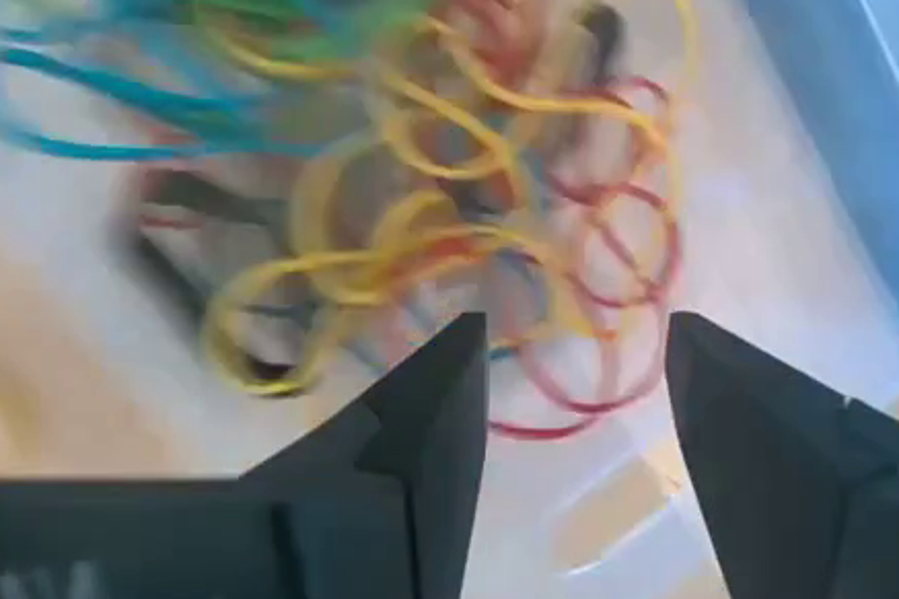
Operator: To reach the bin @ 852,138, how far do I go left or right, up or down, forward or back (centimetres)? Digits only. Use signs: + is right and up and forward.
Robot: 10.1, 1.1, 11.4
